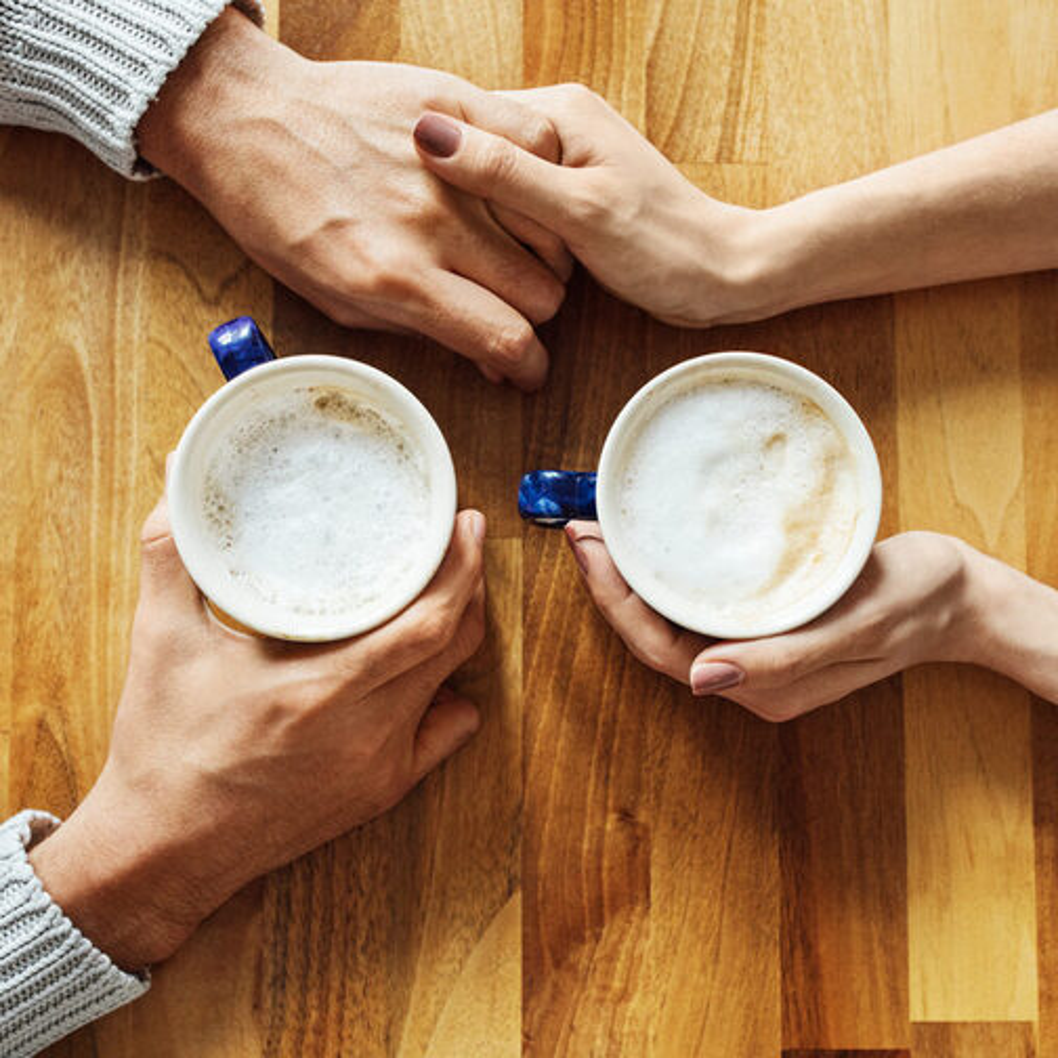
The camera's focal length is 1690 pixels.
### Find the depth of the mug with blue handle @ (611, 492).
Roughly 54.4 cm from the viewpoint.

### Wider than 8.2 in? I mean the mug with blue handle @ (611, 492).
no

